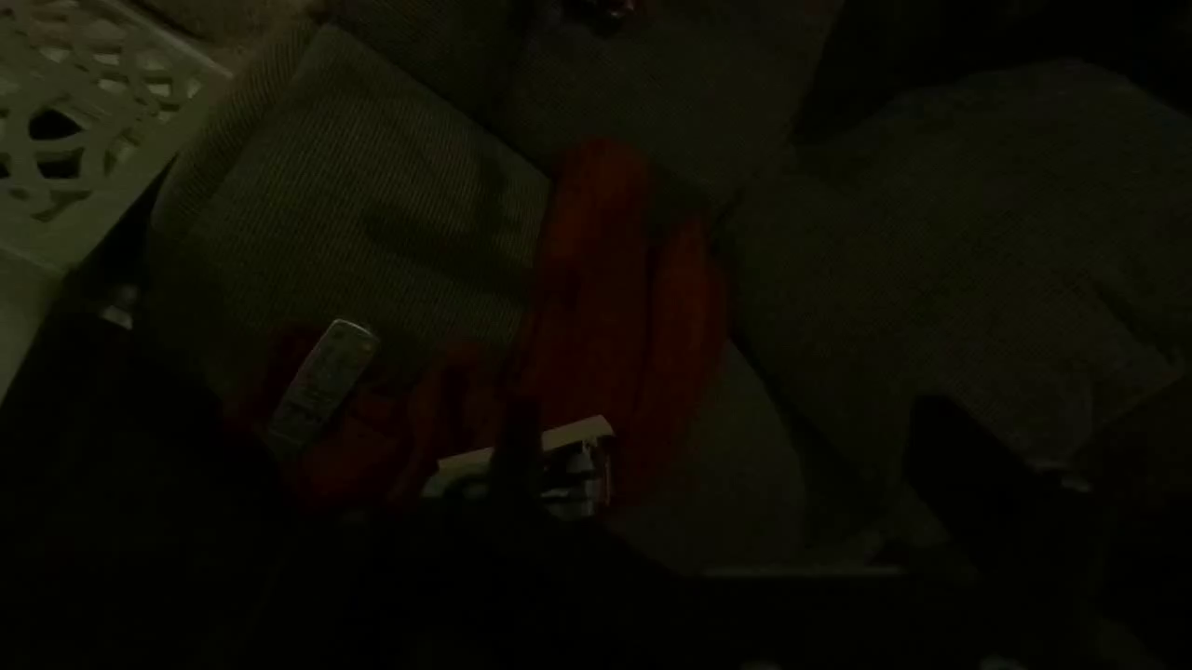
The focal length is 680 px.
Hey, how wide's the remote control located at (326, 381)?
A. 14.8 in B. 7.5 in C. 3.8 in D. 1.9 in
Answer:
D. 1.9 in
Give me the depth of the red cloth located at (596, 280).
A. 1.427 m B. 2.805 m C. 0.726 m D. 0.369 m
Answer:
C. 0.726 m
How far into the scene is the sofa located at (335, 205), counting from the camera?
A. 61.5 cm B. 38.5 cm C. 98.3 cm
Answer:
A. 61.5 cm
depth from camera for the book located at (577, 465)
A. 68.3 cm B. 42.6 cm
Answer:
A. 68.3 cm
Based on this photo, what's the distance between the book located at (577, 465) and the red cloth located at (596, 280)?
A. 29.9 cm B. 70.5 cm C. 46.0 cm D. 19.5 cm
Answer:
D. 19.5 cm
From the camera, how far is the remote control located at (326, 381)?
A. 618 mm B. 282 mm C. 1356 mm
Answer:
A. 618 mm
